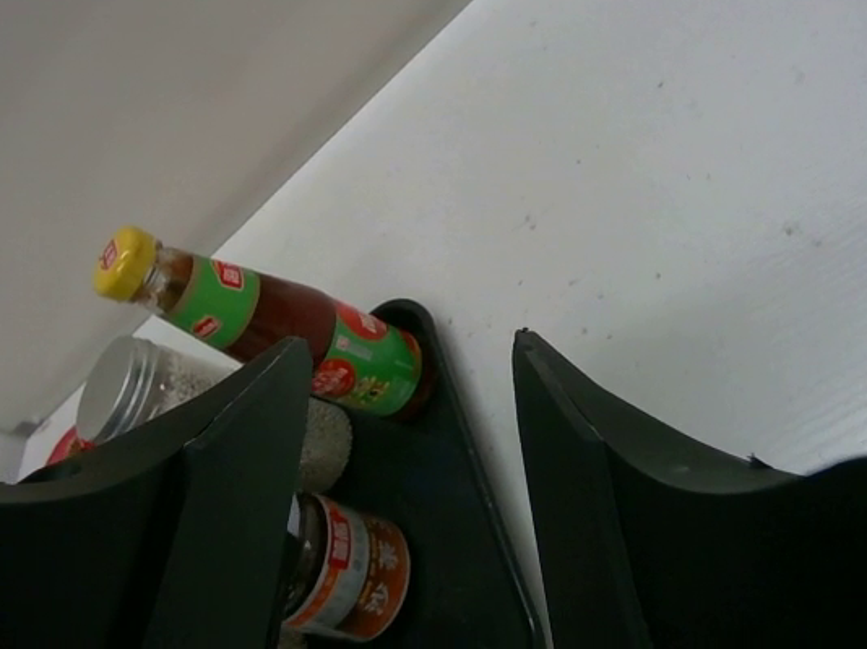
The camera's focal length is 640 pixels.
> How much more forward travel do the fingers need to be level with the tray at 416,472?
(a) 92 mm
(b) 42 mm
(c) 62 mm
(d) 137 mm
c
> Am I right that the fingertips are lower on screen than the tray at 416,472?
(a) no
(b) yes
a
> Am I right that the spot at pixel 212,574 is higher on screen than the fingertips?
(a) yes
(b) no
b
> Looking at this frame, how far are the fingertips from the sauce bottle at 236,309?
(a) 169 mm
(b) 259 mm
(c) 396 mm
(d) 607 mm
a
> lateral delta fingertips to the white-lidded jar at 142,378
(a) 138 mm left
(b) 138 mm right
a
